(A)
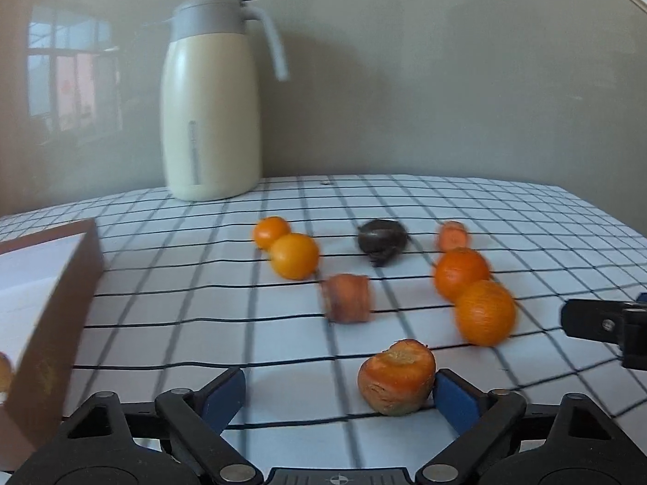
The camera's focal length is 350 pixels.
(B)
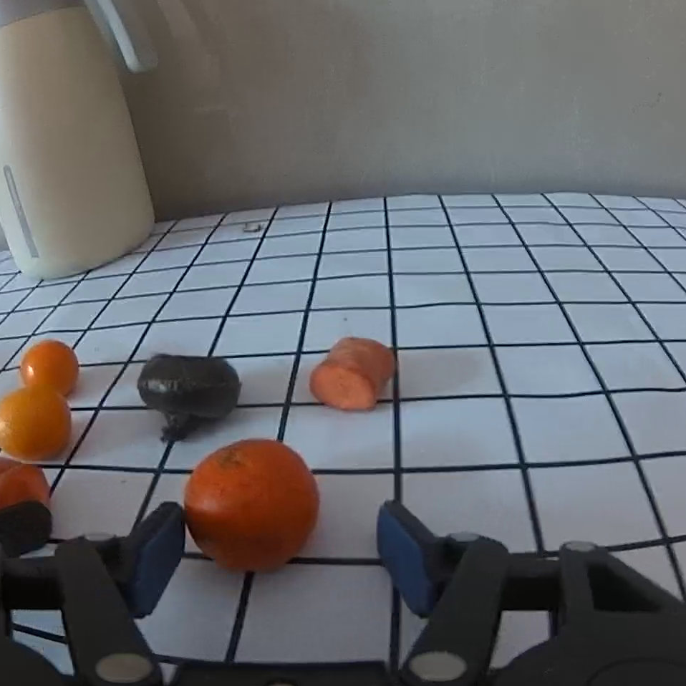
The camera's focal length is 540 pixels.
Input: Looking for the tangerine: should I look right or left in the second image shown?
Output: left
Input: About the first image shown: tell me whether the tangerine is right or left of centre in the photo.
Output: right
